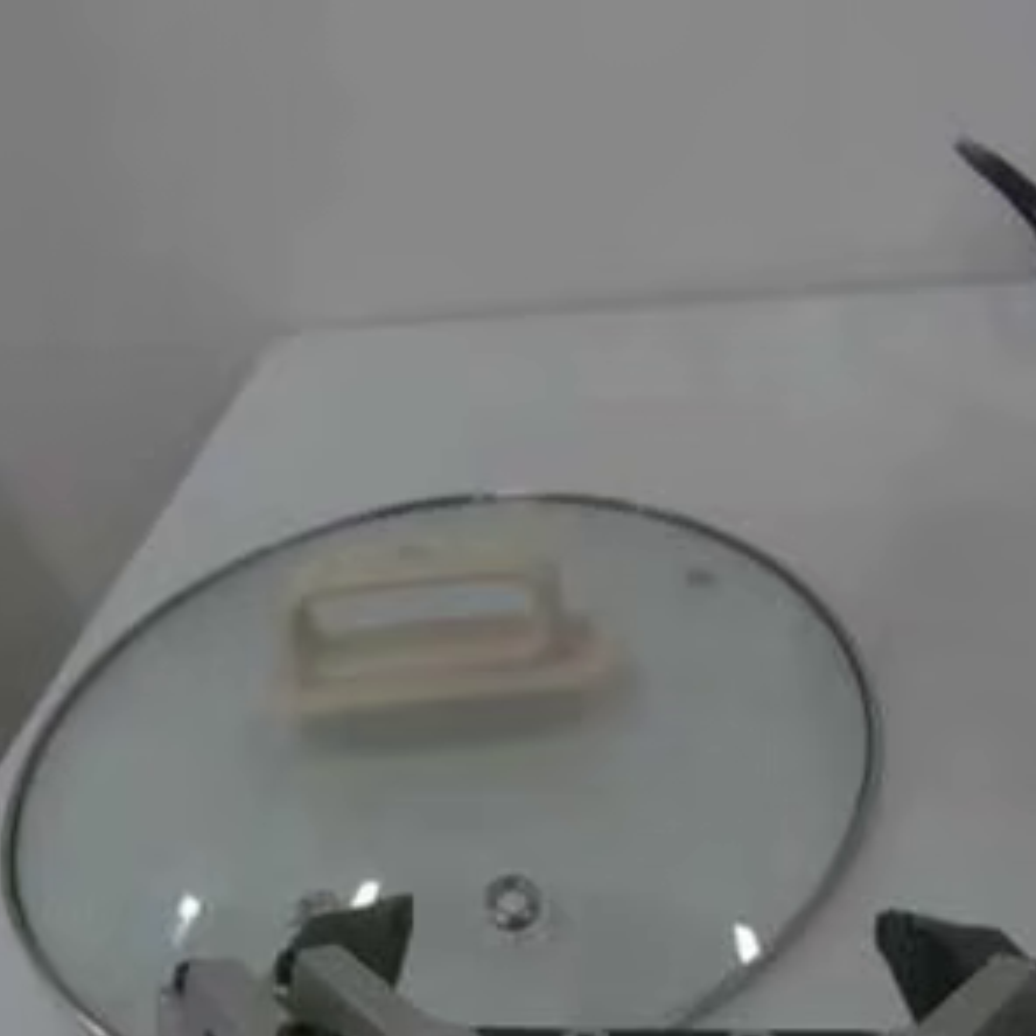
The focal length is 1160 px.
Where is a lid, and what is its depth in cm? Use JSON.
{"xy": [505, 708], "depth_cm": 38.1}
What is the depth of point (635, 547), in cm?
44.8
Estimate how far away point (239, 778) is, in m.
0.367
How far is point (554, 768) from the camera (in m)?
0.359
